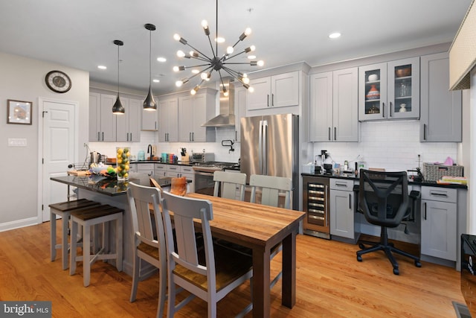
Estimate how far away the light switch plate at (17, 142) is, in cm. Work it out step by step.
Endpoints: (7, 142), (27, 142)
True size ~ 31.1 cm
Size in the image = 27 - 7 = 20 px
Focal length ~ 250 px
Distance from the camera = focal length * true size / size in the image = 250 * 31.1 / 20 = 388.8 cm
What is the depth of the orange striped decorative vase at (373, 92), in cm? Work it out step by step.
Endpoints: (372, 84), (372, 99)
True size ~ 21.2 cm
Size in the image = 99 - 84 = 15 px
Distance from the camera = focal length * true size / size in the image = 250 * 21.2 / 15 = 353.3 cm
